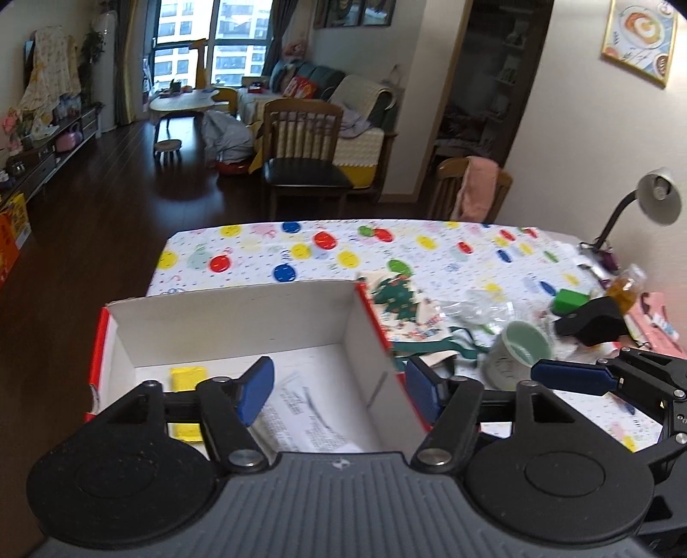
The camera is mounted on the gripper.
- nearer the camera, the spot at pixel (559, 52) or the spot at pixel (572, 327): The spot at pixel (572, 327).
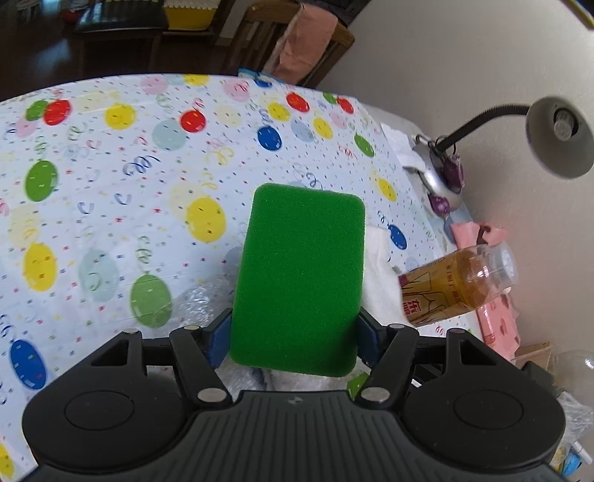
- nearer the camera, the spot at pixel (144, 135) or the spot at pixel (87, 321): The spot at pixel (87, 321).
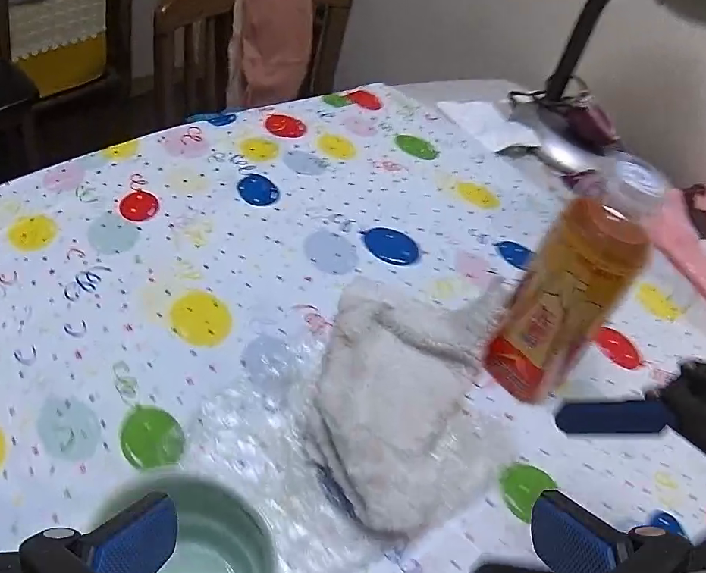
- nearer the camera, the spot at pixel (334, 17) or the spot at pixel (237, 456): The spot at pixel (237, 456).
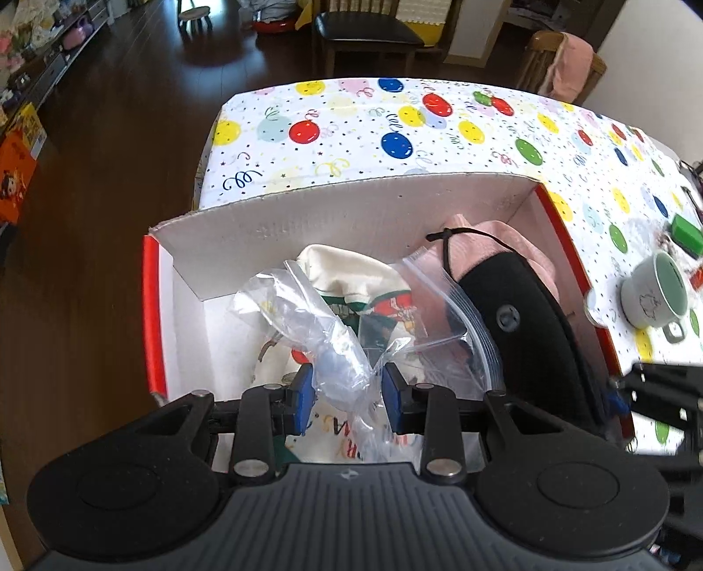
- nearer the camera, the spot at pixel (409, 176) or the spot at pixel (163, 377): The spot at pixel (163, 377).
